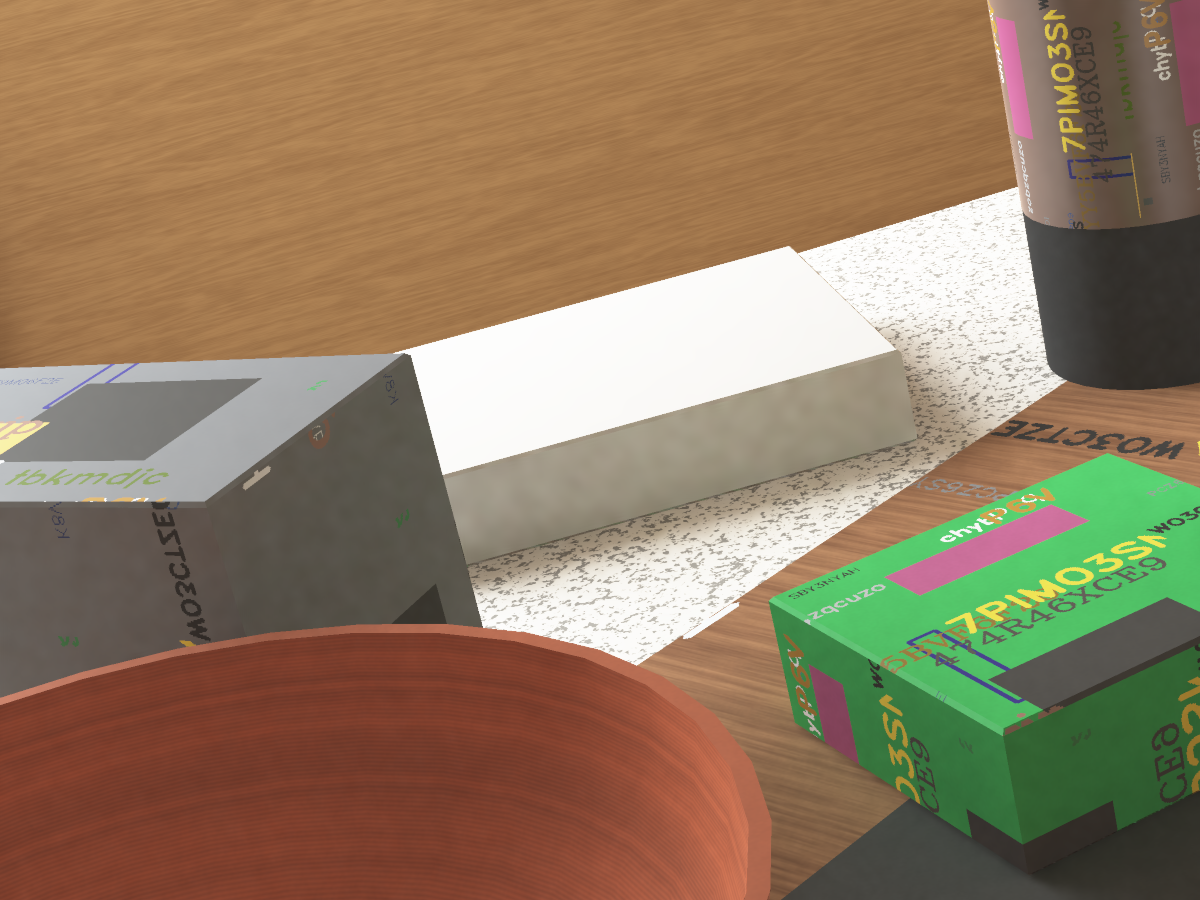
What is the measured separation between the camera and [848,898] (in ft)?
1.302

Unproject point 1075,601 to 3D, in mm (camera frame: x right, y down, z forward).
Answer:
(81, 26, 416)

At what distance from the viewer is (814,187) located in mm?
2801

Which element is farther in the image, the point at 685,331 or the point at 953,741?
the point at 685,331

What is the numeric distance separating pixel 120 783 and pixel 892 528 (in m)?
0.192

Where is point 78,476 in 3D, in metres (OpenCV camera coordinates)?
(-0.094, 0.005, 0.441)

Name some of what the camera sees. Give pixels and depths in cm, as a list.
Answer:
- box (1018,660): 40.1 cm

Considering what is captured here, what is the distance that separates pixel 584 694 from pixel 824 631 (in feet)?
0.233

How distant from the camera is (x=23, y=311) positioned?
2.655m

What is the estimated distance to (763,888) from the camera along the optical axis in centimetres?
29.9

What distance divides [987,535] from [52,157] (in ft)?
7.491

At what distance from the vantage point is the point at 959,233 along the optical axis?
2.328ft

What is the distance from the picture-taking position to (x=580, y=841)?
0.371 meters

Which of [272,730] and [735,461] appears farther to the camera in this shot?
[735,461]

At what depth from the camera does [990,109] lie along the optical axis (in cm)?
281.6

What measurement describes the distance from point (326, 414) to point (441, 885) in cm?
9.8

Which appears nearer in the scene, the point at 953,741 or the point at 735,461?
the point at 953,741

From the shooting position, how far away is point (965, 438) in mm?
566
